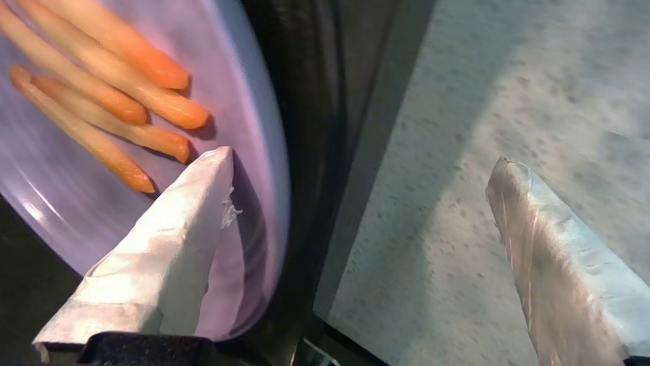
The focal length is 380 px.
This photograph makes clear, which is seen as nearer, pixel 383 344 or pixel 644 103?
pixel 644 103

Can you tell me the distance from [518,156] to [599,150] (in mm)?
25

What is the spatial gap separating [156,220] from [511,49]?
121 mm

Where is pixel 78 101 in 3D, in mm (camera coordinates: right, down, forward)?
(-99, -33, 151)

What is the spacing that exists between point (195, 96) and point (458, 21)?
0.307 feet

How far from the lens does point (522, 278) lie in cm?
10.1

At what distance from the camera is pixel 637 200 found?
126 mm

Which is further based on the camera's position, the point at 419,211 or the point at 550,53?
the point at 419,211

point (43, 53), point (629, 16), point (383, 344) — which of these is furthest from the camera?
point (383, 344)

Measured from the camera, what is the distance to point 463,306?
0.190 meters

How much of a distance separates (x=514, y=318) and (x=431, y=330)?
5.0 cm

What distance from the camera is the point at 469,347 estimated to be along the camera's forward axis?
20.1 centimetres

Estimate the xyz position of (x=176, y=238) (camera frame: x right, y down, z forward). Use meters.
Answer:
(-0.033, 0.012, 0.084)

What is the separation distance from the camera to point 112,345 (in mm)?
61

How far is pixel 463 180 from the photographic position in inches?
6.20

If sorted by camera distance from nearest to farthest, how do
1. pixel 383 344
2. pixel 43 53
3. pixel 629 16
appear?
pixel 629 16, pixel 43 53, pixel 383 344

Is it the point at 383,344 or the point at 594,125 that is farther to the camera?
the point at 383,344

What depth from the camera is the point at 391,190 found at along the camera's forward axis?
18.0 cm

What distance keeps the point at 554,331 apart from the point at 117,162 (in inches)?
6.54

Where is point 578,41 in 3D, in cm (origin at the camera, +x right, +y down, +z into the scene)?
(7.8, -4.4, 11.4)

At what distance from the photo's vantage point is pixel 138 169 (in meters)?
0.161

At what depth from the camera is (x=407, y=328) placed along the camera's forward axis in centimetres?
22.0

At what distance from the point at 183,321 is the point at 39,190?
0.499 feet
